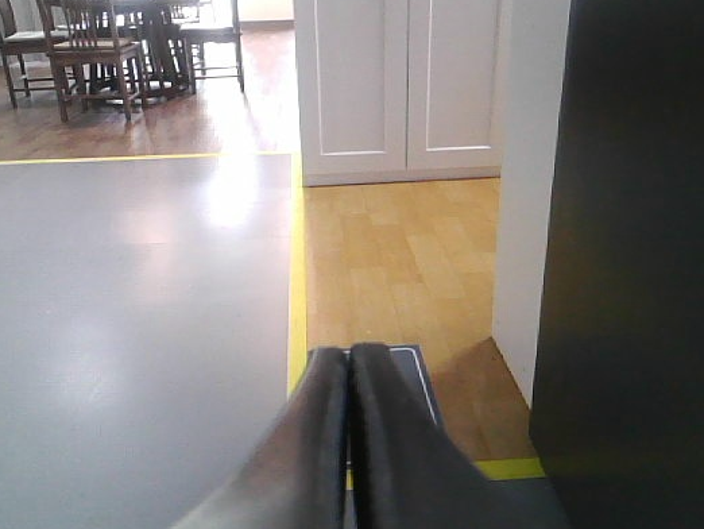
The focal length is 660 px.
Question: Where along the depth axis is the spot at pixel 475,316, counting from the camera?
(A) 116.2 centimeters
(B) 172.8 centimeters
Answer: B

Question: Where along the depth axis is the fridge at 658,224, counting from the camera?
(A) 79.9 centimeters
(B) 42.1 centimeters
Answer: A

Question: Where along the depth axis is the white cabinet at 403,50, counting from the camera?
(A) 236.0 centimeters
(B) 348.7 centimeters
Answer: A

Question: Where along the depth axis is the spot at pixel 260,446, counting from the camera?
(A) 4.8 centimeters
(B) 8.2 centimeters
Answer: B

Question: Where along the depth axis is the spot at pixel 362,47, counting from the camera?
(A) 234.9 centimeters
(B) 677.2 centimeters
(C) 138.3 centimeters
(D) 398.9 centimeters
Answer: A

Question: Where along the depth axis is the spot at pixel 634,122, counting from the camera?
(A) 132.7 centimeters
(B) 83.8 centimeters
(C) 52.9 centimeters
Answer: B

